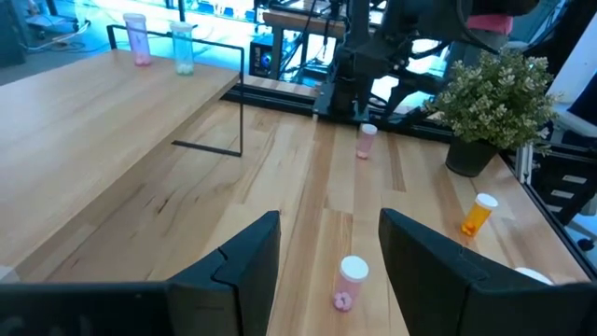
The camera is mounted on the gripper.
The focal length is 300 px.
> what depth is pixel x=172, y=186 at
I need it in cm. Answer in JSON.
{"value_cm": 43.9}
> The pink bottle at x=351, y=278 is how far from the camera? I need it in cm. Answer in JSON.
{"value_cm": 28.1}
> Depth comparison between pixel x=485, y=202 and pixel x=15, y=133: which is farther? Answer in JSON.
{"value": "pixel x=485, y=202"}
